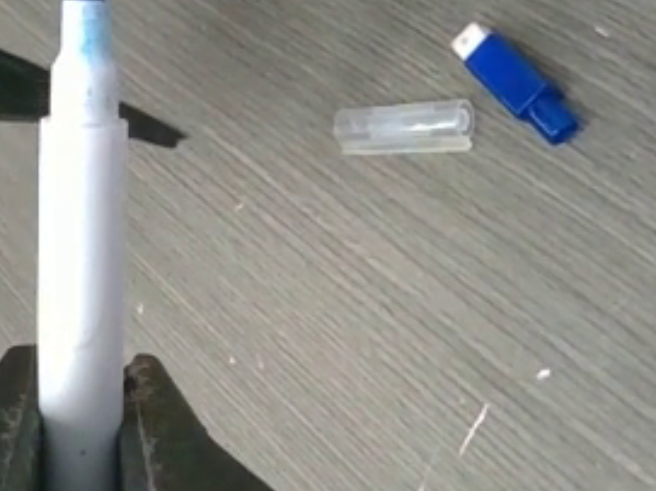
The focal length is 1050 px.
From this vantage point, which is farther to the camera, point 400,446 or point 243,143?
point 243,143

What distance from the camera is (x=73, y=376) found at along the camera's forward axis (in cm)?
10.7

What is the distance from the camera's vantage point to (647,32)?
0.946 ft

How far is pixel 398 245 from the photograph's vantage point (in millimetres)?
321

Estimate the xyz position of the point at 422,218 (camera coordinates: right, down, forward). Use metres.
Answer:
(0.026, -0.008, 0.318)

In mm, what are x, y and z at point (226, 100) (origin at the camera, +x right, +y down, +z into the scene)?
(-36, -50, 360)

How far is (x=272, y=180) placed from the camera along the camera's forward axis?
0.347 m

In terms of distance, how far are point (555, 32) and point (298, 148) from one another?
0.279ft

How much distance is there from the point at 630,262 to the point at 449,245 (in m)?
0.049

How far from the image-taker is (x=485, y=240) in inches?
12.08

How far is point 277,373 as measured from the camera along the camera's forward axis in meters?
0.340

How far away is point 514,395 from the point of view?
0.299 metres

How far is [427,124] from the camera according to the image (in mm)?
311

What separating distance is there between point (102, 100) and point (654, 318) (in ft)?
0.683

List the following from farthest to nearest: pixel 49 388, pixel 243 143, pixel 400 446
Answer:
pixel 243 143 → pixel 400 446 → pixel 49 388

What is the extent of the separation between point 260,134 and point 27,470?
25.4 centimetres

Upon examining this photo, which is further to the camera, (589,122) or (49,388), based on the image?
(589,122)

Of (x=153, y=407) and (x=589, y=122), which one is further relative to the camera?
(x=589, y=122)

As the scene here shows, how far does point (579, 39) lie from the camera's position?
297 mm

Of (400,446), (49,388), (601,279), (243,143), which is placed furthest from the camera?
(243,143)

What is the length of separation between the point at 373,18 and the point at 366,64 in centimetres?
1.4

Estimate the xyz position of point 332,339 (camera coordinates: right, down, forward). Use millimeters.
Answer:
(0, 29, 330)

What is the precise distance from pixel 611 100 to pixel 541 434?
0.089 m
